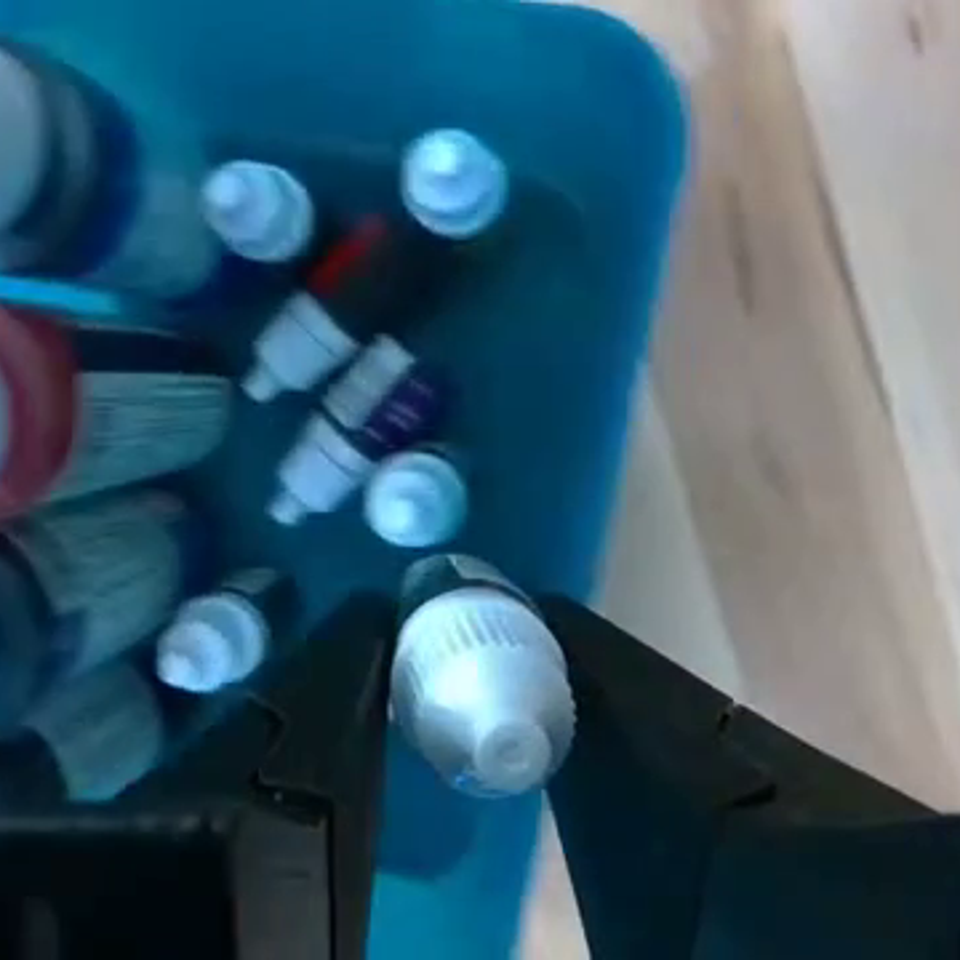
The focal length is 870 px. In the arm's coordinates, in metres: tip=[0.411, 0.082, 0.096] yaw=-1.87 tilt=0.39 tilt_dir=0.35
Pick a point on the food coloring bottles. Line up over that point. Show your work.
Food coloring bottles: pixel (398, 409)
Going straight down, the gripper lands at: (477, 638)
Error right in the picture ≈ -0.027 m
Error up in the picture ≈ 0.033 m
Picture right, in the arm's axes = (cos(yaw), sin(yaw)) = (cos(-1.87), sin(-1.87)) = (-0.295, -0.956)
Picture up, in the arm's axes = (-sin(yaw), cos(yaw)) = (0.956, -0.295)
Move = error right · picture right + error up · picture up = -0.027 · (-0.295, -0.956) + 0.033 · (0.956, -0.295) = (0.040, 0.016) m
Target = tip + move = (0.411, 0.082) + (0.040, 0.016) = (0.451, 0.098) m
Distance to move = √(0.040² + 0.016²) = 0.043 m
Lined up before moving (within 0.02 m)? 0.043 ≥ 0.02, so no
